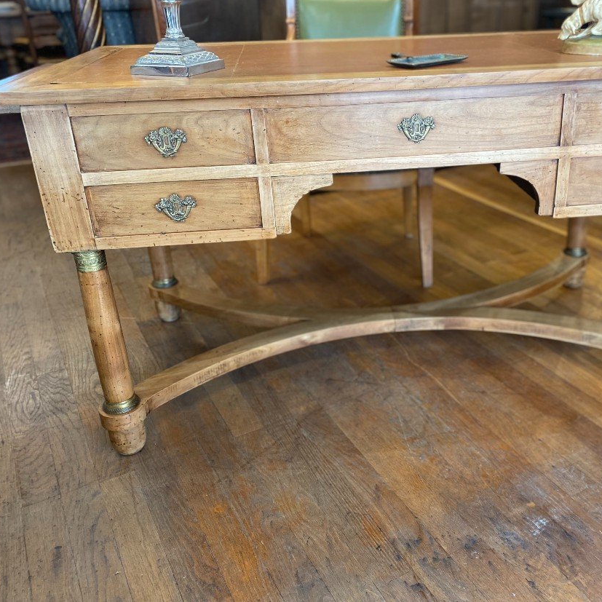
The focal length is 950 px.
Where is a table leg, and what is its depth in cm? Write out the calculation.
Location: (110, 354)
Opposite edges: (87, 251), (131, 453)
Apparent span = √((131 − 87)² + (453 − 251)²) = 207 px
Real span ≈ 42.3 cm
Distance from the camera = focal length × real span ÷ apparent span = 950 × 42.3 ÷ 207 = 194.1 cm
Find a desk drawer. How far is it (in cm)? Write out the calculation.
Location: (413, 133)
Opposite edges: (266, 135), (560, 120)
Apparent span = √((560 − 266)² + (135 − 120)²) = 294 px
Real span ≈ 55.9 cm
Distance from the camera = focal length × real span ÷ apparent span = 950 × 55.9 ÷ 294 = 180.6 cm
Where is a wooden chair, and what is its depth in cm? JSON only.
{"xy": [359, 20], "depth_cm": 269.8}
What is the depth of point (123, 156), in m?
1.740
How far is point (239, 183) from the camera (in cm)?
179.6
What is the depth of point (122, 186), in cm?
176.1
